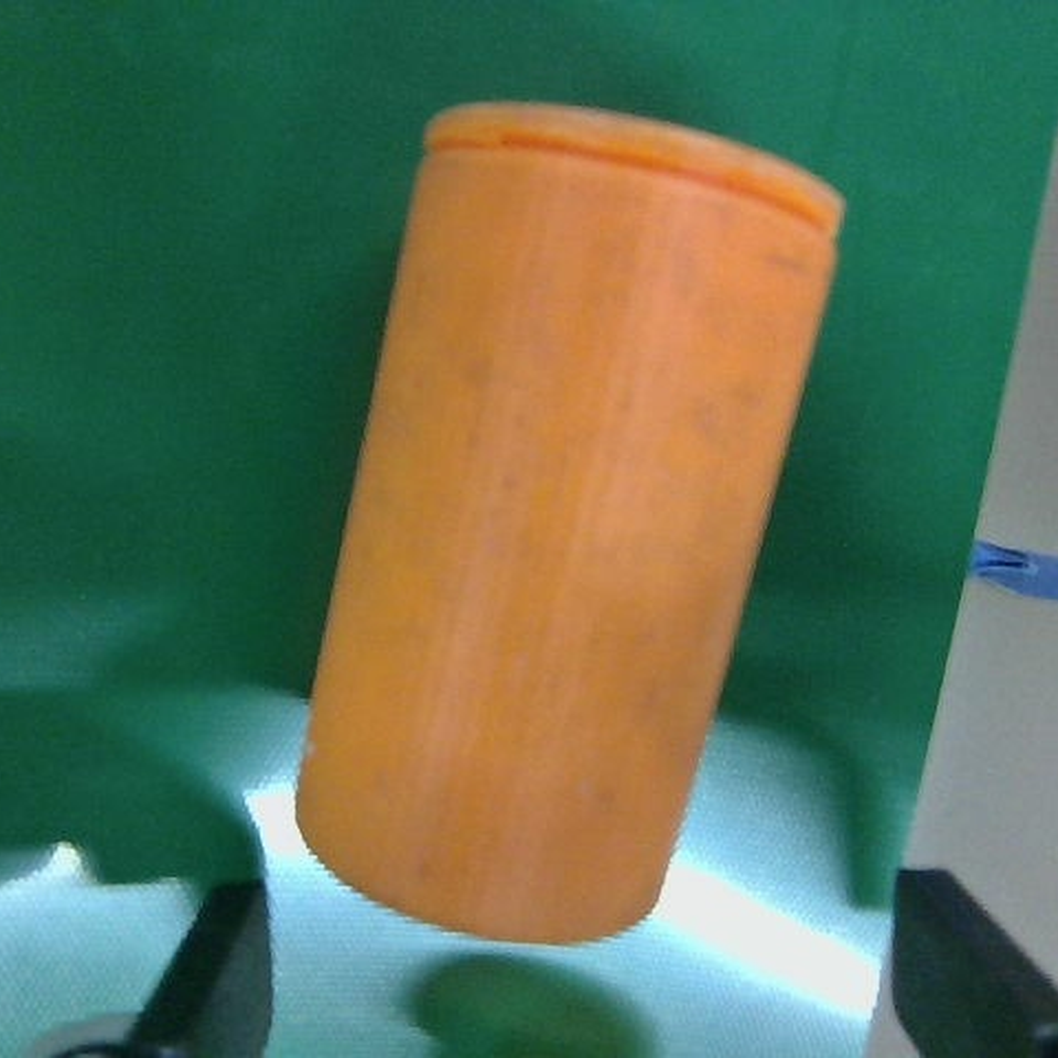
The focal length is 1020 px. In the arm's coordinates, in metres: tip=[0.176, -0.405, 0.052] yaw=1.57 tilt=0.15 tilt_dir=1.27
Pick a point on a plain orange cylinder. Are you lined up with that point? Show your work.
Plain orange cylinder: pixel (571, 532)
Going straight down, the gripper lands at: (575, 905)
Offset right in the picture ~ -0.010 m
Offset up in the picture ~ 0.066 m
Picture right, in the arm's axes = (cos(yaw), sin(yaw)) = (cos(1.57), sin(1.57)) = (0.001, 1.000)
Picture up, in the arm's axes = (-sin(yaw), cos(yaw)) = (-1.000, 0.001)
Move = offset right * picture right + offset up * picture up = -0.010 * (0.001, 1.000) + 0.066 * (-1.000, 0.001) = (-0.066, -0.010) m
Target = tip + move = (0.176, -0.405) + (-0.066, -0.010) = (0.110, -0.415) m
Length of the move = sqrt((-0.066)**2 + (-0.010)**2) = 0.067 m
Lined up (within 0.02 m)? 0.067 >= 0.02, so no
